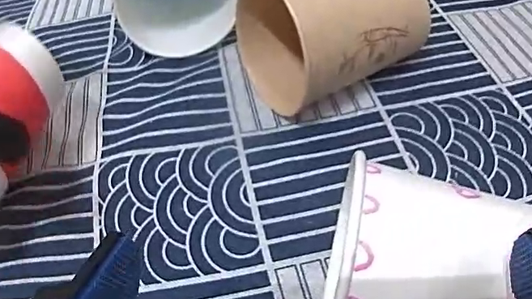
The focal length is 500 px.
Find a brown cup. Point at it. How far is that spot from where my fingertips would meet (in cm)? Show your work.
Where the fingertips would meet: pixel (321, 239), depth: about 12.9 cm
Brown cup: pixel (312, 35), depth: about 21.5 cm
Ahead = object depth - fingertip depth = 21.5 - 12.9 = 8.6 cm
Right of the fingertips: about -0.3 cm
Down from the fingertips: about -6.5 cm
Total distance = sqrt(ahead^2 + right^2 + down^2) = sqrt(8.6^2 + (-0.3)^2 + (-6.5)^2) = 10.8 cm
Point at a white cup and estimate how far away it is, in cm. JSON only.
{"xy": [416, 279], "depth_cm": 12.0}
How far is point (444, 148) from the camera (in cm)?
23.6
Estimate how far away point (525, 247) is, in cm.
10.6
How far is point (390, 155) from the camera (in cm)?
23.4
